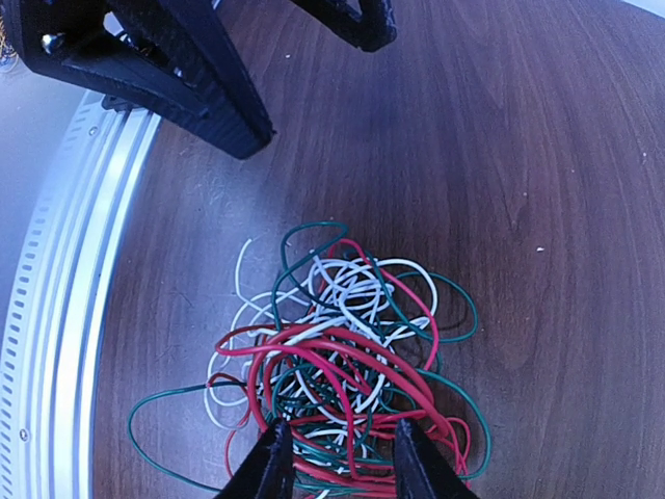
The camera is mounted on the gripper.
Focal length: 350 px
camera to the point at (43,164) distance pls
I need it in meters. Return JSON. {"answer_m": 0.263}
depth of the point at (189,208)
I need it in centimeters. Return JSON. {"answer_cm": 22.8}
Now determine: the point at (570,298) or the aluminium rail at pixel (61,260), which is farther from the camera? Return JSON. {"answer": "aluminium rail at pixel (61,260)"}
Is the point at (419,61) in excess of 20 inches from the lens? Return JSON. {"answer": false}
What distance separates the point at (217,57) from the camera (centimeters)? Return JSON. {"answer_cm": 6.1}
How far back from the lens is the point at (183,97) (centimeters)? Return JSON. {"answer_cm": 7.4}
